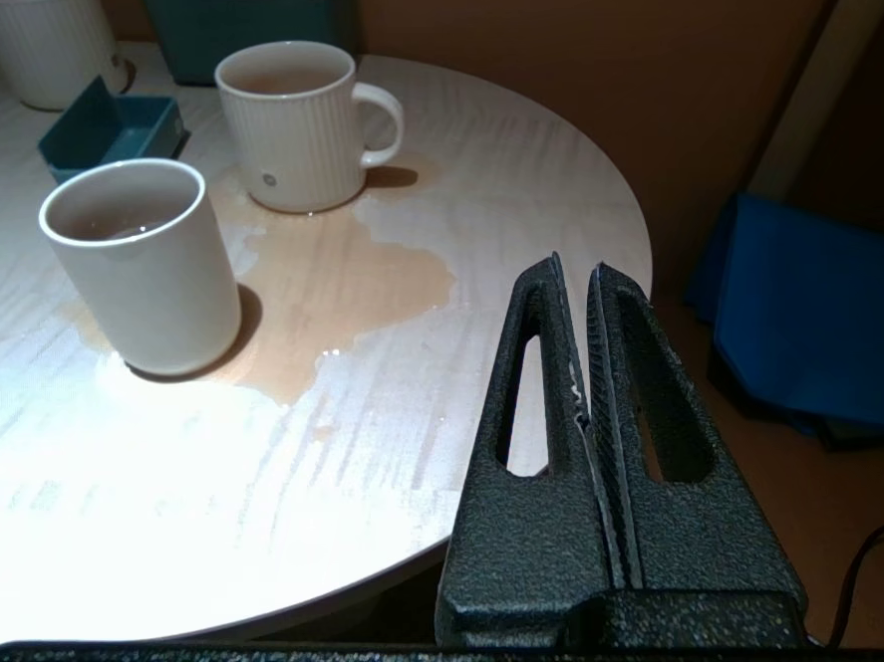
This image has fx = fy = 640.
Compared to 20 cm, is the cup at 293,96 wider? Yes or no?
no
